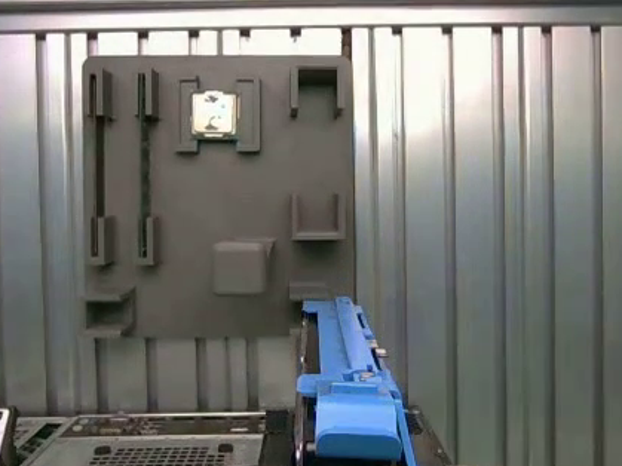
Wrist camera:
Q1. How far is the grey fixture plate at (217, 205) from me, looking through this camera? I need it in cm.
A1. 45.4

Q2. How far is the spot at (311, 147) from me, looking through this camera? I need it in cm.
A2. 45.5

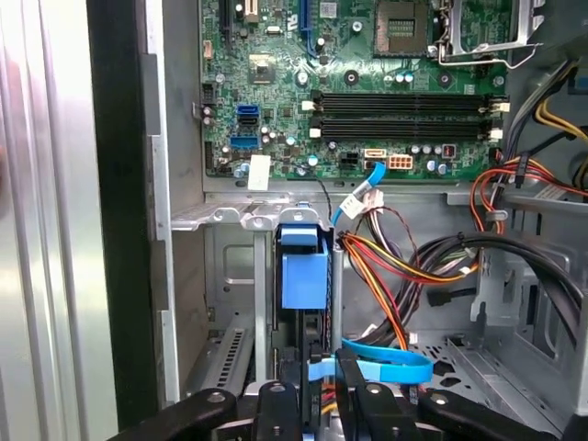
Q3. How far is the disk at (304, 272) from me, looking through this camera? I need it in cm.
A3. 17.0

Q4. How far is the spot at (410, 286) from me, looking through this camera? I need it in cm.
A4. 27.0

